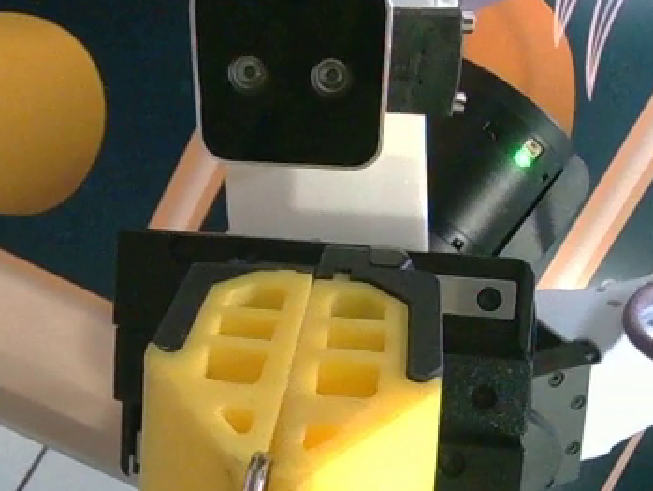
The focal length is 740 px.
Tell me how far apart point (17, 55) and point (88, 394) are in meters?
0.318

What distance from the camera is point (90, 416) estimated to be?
0.708 metres

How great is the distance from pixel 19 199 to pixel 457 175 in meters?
0.529

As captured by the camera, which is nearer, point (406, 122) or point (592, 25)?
point (406, 122)

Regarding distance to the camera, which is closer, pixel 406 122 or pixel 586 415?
pixel 406 122

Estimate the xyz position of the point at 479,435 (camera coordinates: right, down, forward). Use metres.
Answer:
(0.036, 0.045, 0.176)

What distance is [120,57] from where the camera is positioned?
0.640 meters

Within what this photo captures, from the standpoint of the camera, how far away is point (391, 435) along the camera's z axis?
0.368 ft

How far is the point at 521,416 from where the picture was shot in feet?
0.574

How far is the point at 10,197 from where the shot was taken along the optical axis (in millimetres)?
660

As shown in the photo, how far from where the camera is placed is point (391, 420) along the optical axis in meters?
0.112

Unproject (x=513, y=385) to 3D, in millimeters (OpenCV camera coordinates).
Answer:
(44, 33, 175)

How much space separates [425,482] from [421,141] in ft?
0.296

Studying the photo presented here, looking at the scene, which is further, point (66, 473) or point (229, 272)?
point (66, 473)

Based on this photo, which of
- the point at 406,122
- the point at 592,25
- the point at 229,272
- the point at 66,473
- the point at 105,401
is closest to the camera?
the point at 229,272

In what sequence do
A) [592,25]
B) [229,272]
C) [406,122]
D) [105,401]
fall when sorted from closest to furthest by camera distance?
[229,272] → [406,122] → [592,25] → [105,401]

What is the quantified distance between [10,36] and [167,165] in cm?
17.2

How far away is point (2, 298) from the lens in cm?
67.8

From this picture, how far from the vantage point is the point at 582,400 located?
301 millimetres

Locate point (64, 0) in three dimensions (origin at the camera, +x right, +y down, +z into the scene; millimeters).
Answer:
(-224, -208, 626)

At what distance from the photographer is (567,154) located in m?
0.252

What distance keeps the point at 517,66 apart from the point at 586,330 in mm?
403

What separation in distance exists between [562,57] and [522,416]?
21.93 inches
